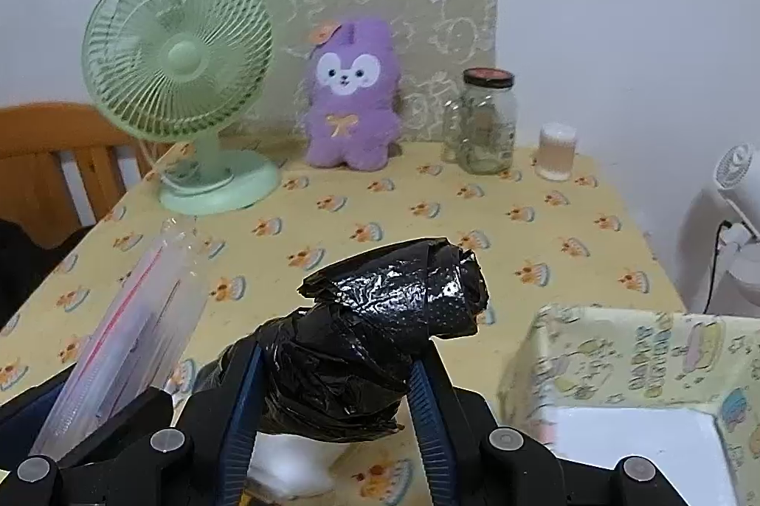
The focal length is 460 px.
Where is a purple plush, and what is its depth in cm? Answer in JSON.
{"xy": [352, 124], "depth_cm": 61.0}
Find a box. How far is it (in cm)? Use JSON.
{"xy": [639, 357], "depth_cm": 23.9}
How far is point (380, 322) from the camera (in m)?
0.10
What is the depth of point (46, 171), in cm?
84.5
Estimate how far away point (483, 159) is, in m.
0.60
